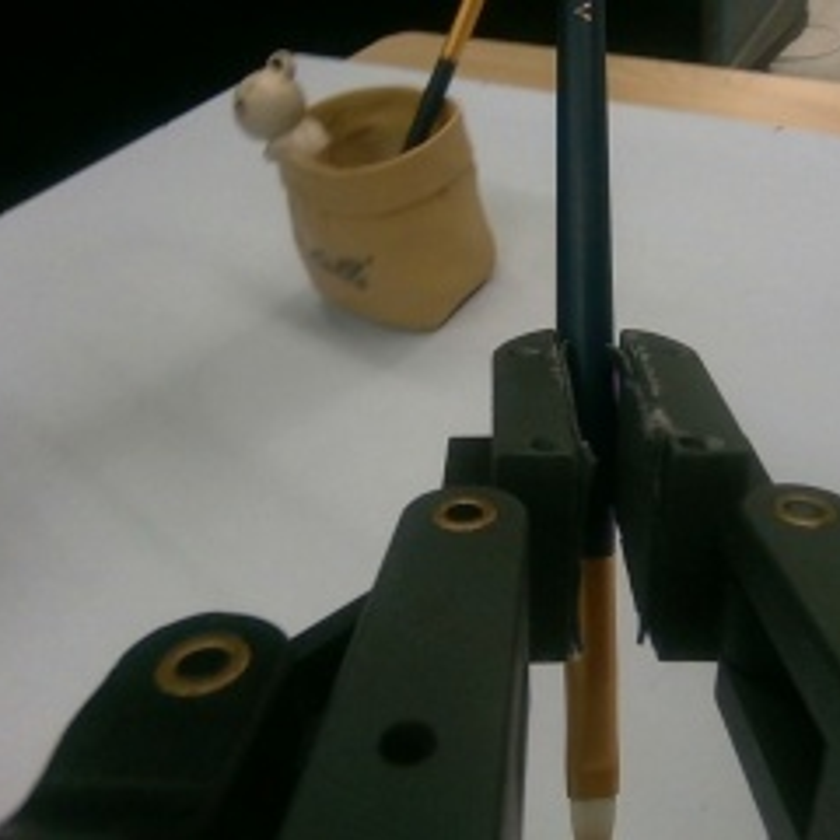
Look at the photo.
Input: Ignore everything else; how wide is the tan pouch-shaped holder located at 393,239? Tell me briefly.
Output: The tan pouch-shaped holder located at 393,239: about 7.5 centimeters.
